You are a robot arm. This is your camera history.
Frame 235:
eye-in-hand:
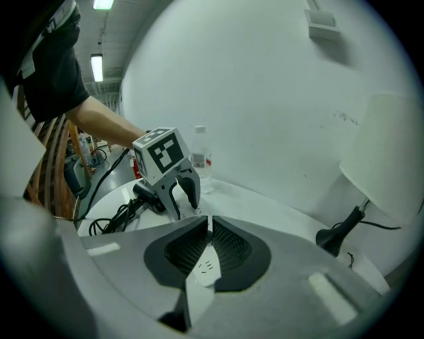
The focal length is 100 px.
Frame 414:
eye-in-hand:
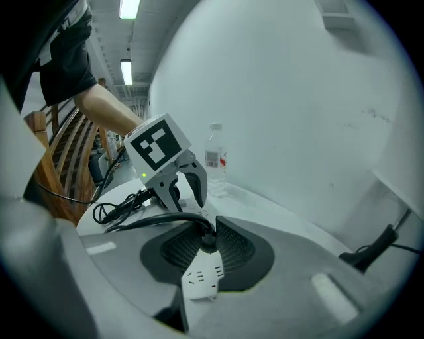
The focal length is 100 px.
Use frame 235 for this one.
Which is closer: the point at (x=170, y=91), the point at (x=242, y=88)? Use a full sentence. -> Comparing the point at (x=170, y=91) with the point at (x=242, y=88), the nearer to the camera is the point at (x=242, y=88).
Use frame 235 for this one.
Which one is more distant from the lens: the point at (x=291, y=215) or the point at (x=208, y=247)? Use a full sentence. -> Of the point at (x=291, y=215) and the point at (x=208, y=247), the one with the larger depth is the point at (x=291, y=215).
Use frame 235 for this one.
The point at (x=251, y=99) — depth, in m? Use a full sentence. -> The distance from the camera to the point at (x=251, y=99) is 0.260 metres.
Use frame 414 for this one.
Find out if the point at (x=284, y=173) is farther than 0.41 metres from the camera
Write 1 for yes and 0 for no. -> 0
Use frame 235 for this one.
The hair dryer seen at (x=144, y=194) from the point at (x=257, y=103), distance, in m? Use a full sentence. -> The 3D distance between the hair dryer seen at (x=144, y=194) and the point at (x=257, y=103) comes to 0.425 metres.
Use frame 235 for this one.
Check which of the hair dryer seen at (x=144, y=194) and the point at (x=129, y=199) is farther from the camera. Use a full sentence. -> Between the hair dryer seen at (x=144, y=194) and the point at (x=129, y=199), the object deeper in the scene is the point at (x=129, y=199).
